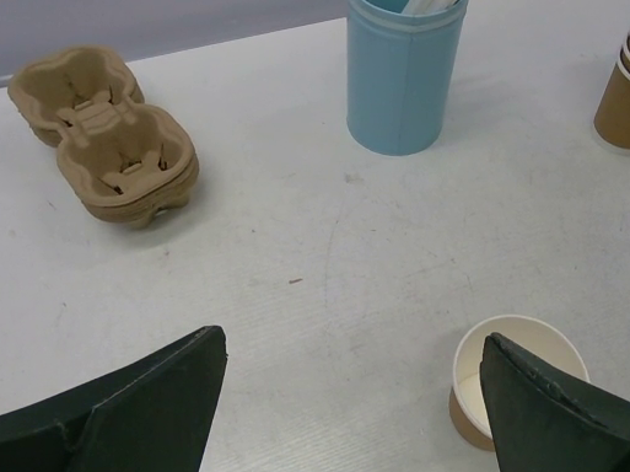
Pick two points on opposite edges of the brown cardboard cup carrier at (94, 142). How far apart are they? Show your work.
Physical size ≈ 9.3 cm
Edge pixels: (59, 167), (148, 106)
Apparent size = sqrt((148 - 59)^2 + (167 - 106)^2) = 108 px
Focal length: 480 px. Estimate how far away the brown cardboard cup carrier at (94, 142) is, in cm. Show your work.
Distance = focal length * physical size / apparent size = 480 * 9.3 / 108 = 41.3 cm
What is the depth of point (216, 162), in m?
0.497
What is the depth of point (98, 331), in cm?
40.6
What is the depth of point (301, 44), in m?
0.588
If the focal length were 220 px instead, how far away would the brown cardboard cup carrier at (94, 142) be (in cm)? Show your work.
Distance = focal length * physical size / apparent size = 220 * 9.3 / 108 = 18.9 cm
